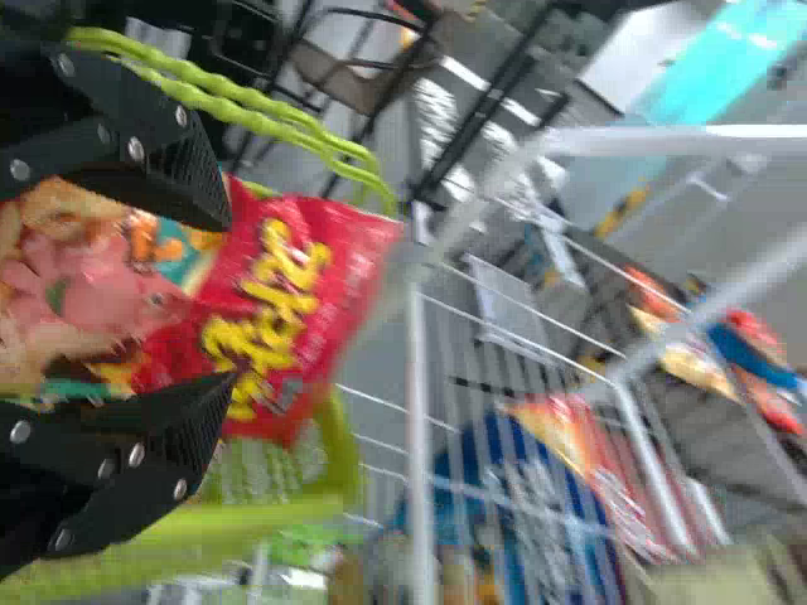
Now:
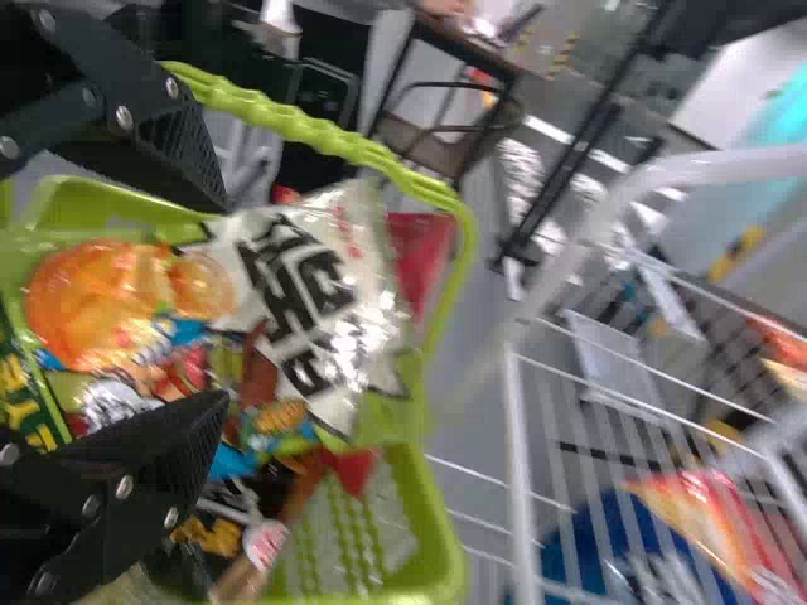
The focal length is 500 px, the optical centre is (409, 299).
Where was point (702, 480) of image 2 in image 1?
[566, 404]
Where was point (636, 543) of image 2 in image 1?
[509, 453]
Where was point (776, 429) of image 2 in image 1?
[627, 362]
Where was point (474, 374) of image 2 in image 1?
[382, 311]
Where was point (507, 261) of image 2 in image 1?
[417, 205]
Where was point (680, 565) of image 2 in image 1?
[541, 468]
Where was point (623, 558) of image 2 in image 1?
[498, 464]
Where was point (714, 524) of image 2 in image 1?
[571, 437]
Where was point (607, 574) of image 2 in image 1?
[484, 476]
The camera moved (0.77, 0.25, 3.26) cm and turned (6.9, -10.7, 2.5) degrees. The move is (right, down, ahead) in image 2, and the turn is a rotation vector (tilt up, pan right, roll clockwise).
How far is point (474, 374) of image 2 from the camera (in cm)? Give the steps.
In image 1: (382, 311)
Lens distortion: small
Corrected for the turn = (382, 311) rotated by (-6.9, 10.7, -2.5) degrees = (478, 371)
Shift in x = 478 - 474 = 4 px, too small to triangulate
Estimated depth ≈ 39.2 cm
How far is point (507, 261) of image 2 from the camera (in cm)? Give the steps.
In image 1: (417, 205)
Lens distortion: small
Corrected for the turn = (417, 205) rotated by (-6.9, 10.7, -2.5) degrees = (508, 263)
Shift in y = 263 - 261 = 2 px, too small to triangulate
Estimated depth ≈ 237.3 cm
